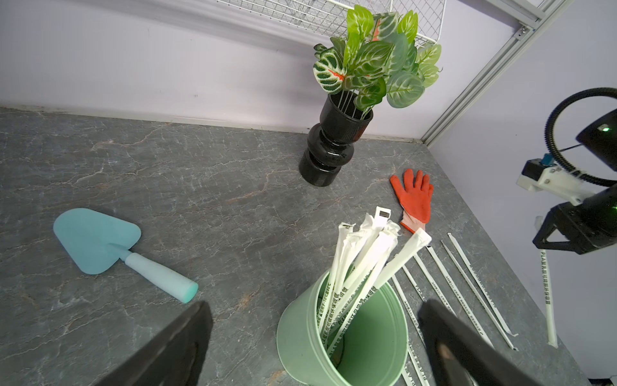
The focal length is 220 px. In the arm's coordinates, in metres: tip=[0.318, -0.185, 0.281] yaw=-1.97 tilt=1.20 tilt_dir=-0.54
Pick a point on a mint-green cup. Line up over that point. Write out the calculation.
Mint-green cup: at (371, 363)
Going straight down, the gripper lands at: (241, 362)
Offset right in the picture ~ 0.131 m
Offset up in the picture ~ -0.004 m
Picture right, in the arm's axes = (cos(yaw), sin(yaw)) = (cos(-1.97), sin(-1.97)) = (-0.389, -0.921)
Picture up, in the arm's axes = (-sin(yaw), cos(yaw)) = (0.921, -0.389)
Move = offset right * picture right + offset up * picture up = 0.131 * (-0.389, -0.921) + (-0.004) * (0.921, -0.389) = (-0.055, -0.119) m
Target = tip + move = (0.318, -0.185) + (-0.055, -0.119) = (0.263, -0.304) m
Distance to move = sqrt((-0.055)**2 + (-0.119)**2) = 0.131 m
Already lined up (within 0.02 m)? 0.131 >= 0.02, so no
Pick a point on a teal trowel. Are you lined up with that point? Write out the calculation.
Teal trowel: at (97, 237)
Going straight down, the gripper lands at: (241, 362)
Offset right in the picture ~ -0.222 m
Offset up in the picture ~ 0.123 m
Picture right, in the arm's axes = (cos(yaw), sin(yaw)) = (cos(-1.97), sin(-1.97)) = (-0.389, -0.921)
Picture up, in the arm's axes = (-sin(yaw), cos(yaw)) = (0.921, -0.389)
Move = offset right * picture right + offset up * picture up = -0.222 * (-0.389, -0.921) + 0.123 * (0.921, -0.389) = (0.200, 0.157) m
Target = tip + move = (0.318, -0.185) + (0.200, 0.157) = (0.518, -0.028) m
Distance to move = sqrt(0.200**2 + 0.157**2) = 0.254 m
Lined up (within 0.02 m)? 0.254 >= 0.02, so no
